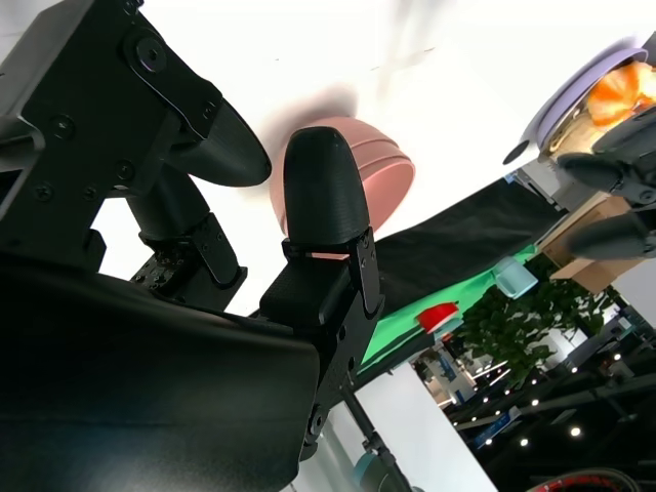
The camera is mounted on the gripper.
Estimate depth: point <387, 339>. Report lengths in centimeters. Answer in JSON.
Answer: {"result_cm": 99.1}
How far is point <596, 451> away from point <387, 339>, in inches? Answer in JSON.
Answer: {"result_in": 212.6}
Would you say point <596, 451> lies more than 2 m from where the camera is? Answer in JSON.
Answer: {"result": true}
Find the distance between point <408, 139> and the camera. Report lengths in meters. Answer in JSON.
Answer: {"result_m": 0.461}
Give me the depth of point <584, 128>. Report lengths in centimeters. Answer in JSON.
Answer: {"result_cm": 63.3}
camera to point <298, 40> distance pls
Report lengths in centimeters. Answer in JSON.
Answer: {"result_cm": 26.3}
